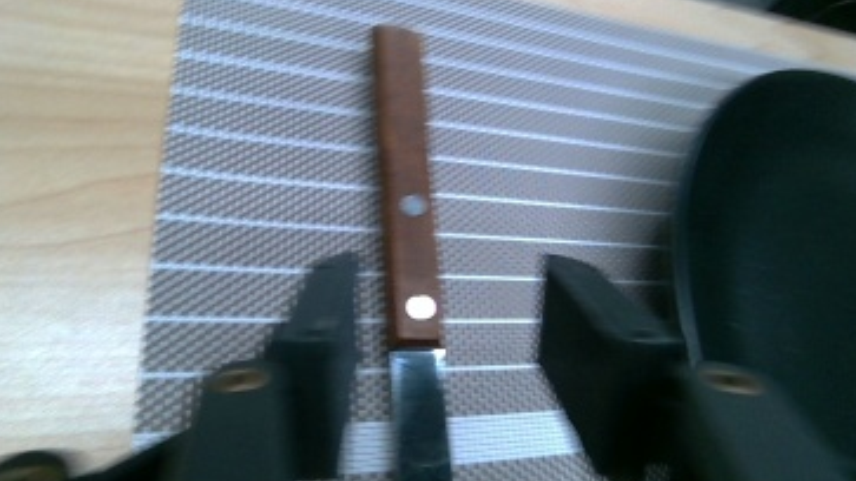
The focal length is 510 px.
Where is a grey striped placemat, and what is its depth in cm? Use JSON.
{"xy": [260, 159], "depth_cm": 14.0}
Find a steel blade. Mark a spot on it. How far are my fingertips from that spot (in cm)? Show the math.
Where the fingertips would meet: pixel (449, 300), depth ≈ 11.4 cm
Steel blade: pixel (423, 444), depth ≈ 11.7 cm
Forward = object depth - fingertip depth = 11.7 - 11.4 = 0.3 cm
Right of the fingertips ≈ -0.6 cm
Down from the fingertips ≈ 3.3 cm
Straight-line distance = √(forward² + right² + down²) = √(0.3² + (-0.6)² + 3.3²) = 3.4 cm
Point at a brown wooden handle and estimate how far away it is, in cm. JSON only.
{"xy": [406, 196], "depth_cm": 13.8}
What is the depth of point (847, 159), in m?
0.199
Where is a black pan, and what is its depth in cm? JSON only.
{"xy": [802, 253], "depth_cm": 18.3}
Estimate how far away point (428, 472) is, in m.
0.114
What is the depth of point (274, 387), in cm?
6.8
